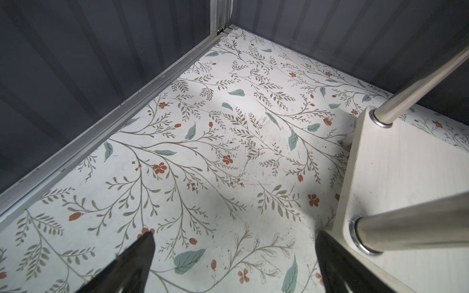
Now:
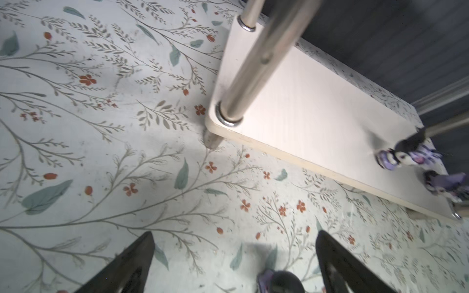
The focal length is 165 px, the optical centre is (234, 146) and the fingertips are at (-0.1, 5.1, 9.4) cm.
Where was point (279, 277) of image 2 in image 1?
out of view
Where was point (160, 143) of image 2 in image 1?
[273, 231]
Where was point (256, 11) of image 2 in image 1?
[399, 110]
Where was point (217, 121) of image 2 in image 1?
[352, 243]
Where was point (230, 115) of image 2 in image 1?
[370, 241]
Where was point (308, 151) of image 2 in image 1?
out of view
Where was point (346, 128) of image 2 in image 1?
out of view
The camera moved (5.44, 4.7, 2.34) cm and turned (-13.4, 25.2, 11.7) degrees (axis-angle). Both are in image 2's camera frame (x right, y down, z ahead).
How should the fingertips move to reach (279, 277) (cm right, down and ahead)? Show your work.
Match in image 1: out of view, so can't triangulate
Depth: about 15.7 cm
Right of the camera: about 4.3 cm
Down from the camera: about 11.7 cm
Offset = (right, down, depth) - fingertips = (4.3, 11.7, 15.7) - (-0.1, 5.1, 9.4) = (4.4, 6.6, 6.3) cm
Between the fingers? no
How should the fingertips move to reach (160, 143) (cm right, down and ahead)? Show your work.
Match in image 1: (273, 231)
Lens distortion: small
With the camera's turn undone = (273, 231) rotated by (13.4, -25.2, -11.7) degrees = (210, 184)
Parallax in x = 210 - 160 = 50 px
Pixels from centre = 210 - 234 = -24 px
Depth = (focal length * move right - pixels from centre * move ahead) / parallax = (165 * 5.44 - (-24) * 2.34) / 50 = (897.6 - (-56.16)) / 50 = 953.76 / 50 = 19.1 cm
Right of the camera = (x - centre x) * depth / focal length = (160 - 234) * 19.1 / 165 = -8.6 cm
Down from the camera = (y - centre y) * depth / focal length = (143 - 146) * 19.1 / 165 = -0.3 cm
Offset = (right, down, depth) - fingertips = (-8.6, -0.3, 19.1) - (-0.1, 5.1, 9.4) = (-8.5, -5.4, 9.7) cm
Between the fingers? no
